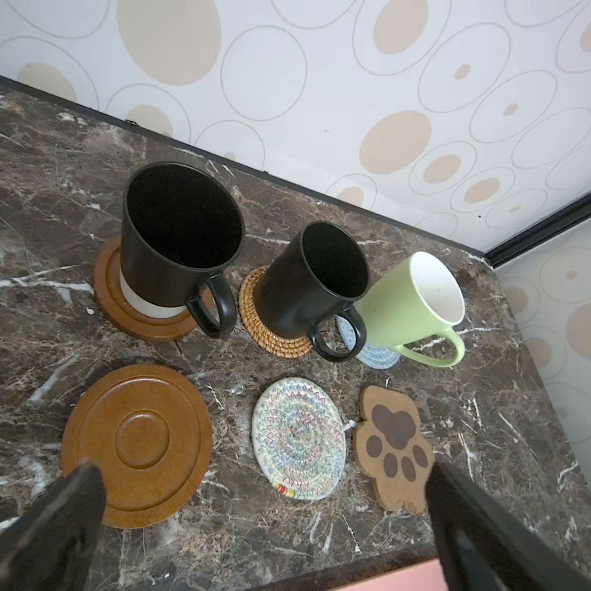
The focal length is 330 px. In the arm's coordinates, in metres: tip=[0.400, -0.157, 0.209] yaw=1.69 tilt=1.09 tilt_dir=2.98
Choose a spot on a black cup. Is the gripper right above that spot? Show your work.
Black cup: pixel (315, 279)
Spot straight below the gripper: (141, 507)
Gap right in the image ≈ 0.098 m
Gap up in the image ≈ 0.153 m
Image right, in the arm's axes = (cos(yaw), sin(yaw)) = (cos(1.69), sin(1.69)) = (-0.119, 0.993)
Image up, in the arm's axes = (-sin(yaw), cos(yaw)) = (-0.993, -0.119)
Move = gap right · image right + gap up · image up = 0.098 · (-0.119, 0.993) + 0.153 · (-0.993, -0.119) = (-0.164, 0.079) m
Target = tip + move = (0.400, -0.157) + (-0.164, 0.079) = (0.236, -0.078) m
Distance to move = √((-0.164)² + 0.079²) = 0.182 m
Lined up (within 0.02 m)? 0.182 ≥ 0.02, so no
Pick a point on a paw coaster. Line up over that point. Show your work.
Paw coaster: pixel (390, 446)
Spot straight below the gripper: (141, 507)
Gap right in the image ≈ 0.259 m
Gap up in the image ≈ 0.055 m
Image right, in the arm's axes = (cos(yaw), sin(yaw)) = (cos(1.69), sin(1.69)) = (-0.119, 0.993)
Image up, in the arm's axes = (-sin(yaw), cos(yaw)) = (-0.993, -0.119)
Move = gap right · image right + gap up · image up = 0.259 · (-0.119, 0.993) + 0.055 · (-0.993, -0.119) = (-0.085, 0.251) m
Target = tip + move = (0.400, -0.157) + (-0.085, 0.251) = (0.315, 0.094) m
Distance to move = √((-0.085)² + 0.251²) = 0.265 m
Already lined up (within 0.02 m)? 0.265 ≥ 0.02, so no
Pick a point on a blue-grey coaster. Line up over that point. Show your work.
Blue-grey coaster: pixel (380, 358)
Spot straight below the gripper: (141, 507)
Gap right in the image ≈ 0.266 m
Gap up in the image ≈ 0.152 m
Image right, in the arm's axes = (cos(yaw), sin(yaw)) = (cos(1.69), sin(1.69)) = (-0.119, 0.993)
Image up, in the arm's axes = (-sin(yaw), cos(yaw)) = (-0.993, -0.119)
Move = gap right · image right + gap up · image up = 0.266 · (-0.119, 0.993) + 0.152 · (-0.993, -0.119) = (-0.183, 0.246) m
Target = tip + move = (0.400, -0.157) + (-0.183, 0.246) = (0.217, 0.089) m
Distance to move = √((-0.183)² + 0.246²) = 0.307 m
Already lined up (within 0.02 m)? 0.307 ≥ 0.02, so no
